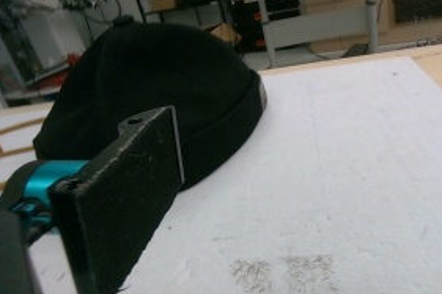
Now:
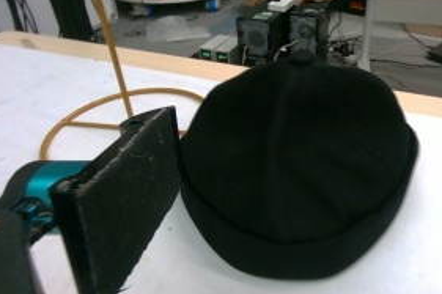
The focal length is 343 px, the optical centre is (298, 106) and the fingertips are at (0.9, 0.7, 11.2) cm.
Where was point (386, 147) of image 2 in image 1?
[222, 79]
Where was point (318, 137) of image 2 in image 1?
[156, 82]
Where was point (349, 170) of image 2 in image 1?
[189, 99]
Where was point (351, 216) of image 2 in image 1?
[191, 129]
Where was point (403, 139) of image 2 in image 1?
[239, 72]
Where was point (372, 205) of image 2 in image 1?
[211, 117]
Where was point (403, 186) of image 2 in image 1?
[250, 107]
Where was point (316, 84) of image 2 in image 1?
[140, 39]
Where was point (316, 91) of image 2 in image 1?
[141, 45]
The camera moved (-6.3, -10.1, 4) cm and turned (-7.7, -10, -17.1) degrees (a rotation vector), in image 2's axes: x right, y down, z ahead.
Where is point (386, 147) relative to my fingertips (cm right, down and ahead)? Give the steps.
Same point in image 1: (222, 79)
Lens distortion: small
Corrected for the turn = (222, 79) rotated by (7.7, 10, 17.1) degrees = (299, 21)
Parallax in y = 21 - 147 = -126 px
Pixels from centre = 21 - 106 = -85 px
Depth = (focal length * move down - pixels from centre * move ahead) / parallax = (343 * (-10.1) - (-85) * 4) / (-126) = (-3464.3 - (-340)) / (-126) = -3124.3 / (-126) = 24.8 cm
Right of the camera = (x - centre x) * depth / focal length = (386 - 298) * 24.8 / 343 = 6.4 cm
Down from the camera = (y - centre y) * depth / focal length = (147 - 106) * 24.8 / 343 = 3.0 cm
From the fingertips = (right, down, depth) - fingertips = (6.4, 3.0, 24.8) - (0.9, 0.7, 11.2) = (5.5, 2.3, 13.6) cm
Between the fingers? no
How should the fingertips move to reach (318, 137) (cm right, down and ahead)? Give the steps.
Same point in image 1: (156, 82)
Lens distortion: small
Corrected for the turn = (156, 82) rotated by (7.7, 10, 17.1) degrees = (238, 7)
Parallax in y = 7 - 137 = -130 px
Pixels from centre = 7 - 106 = -99 px
Depth = (focal length * move down - pixels from centre * move ahead) / parallax = (343 * (-10.1) - (-99) * 4) / (-130) = (-3464.3 - (-396)) / (-130) = -3068.3 / (-130) = 23.6 cm
Right of the camera = (x - centre x) * depth / focal length = (318 - 298) * 23.6 / 343 = 1.4 cm
Down from the camera = (y - centre y) * depth / focal length = (137 - 106) * 23.6 / 343 = 2.1 cm
From the fingertips = (right, down, depth) - fingertips = (1.4, 2.1, 23.6) - (0.9, 0.7, 11.2) = (0.5, 1.4, 12.4) cm
Between the fingers? no
